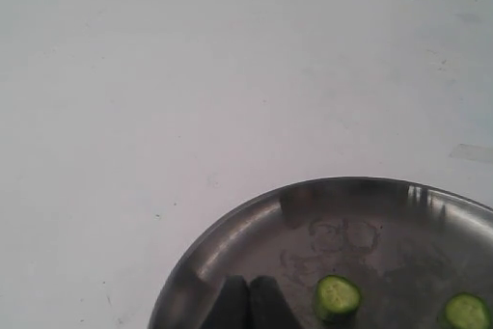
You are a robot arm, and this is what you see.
Edge to edge, the cucumber stub located at (337, 294) spans 2.4 cm.
The distance of the plate located at (416, 244) from the cucumber stub located at (337, 294) is about 7.2 cm.
